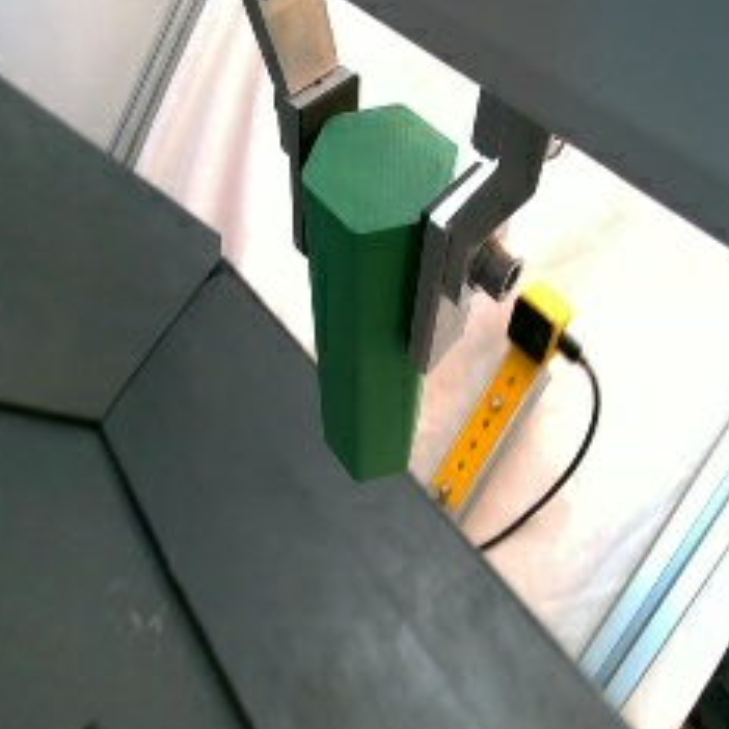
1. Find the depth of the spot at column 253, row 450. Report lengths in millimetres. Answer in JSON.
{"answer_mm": 444}
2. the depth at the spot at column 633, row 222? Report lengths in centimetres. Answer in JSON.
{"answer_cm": 49.6}
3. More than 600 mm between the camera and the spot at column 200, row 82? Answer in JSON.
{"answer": true}
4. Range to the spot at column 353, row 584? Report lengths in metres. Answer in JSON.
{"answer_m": 0.380}
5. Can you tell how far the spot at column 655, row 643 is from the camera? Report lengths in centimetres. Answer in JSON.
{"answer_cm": 38.8}
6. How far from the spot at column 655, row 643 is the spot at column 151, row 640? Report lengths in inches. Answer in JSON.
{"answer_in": 15.1}
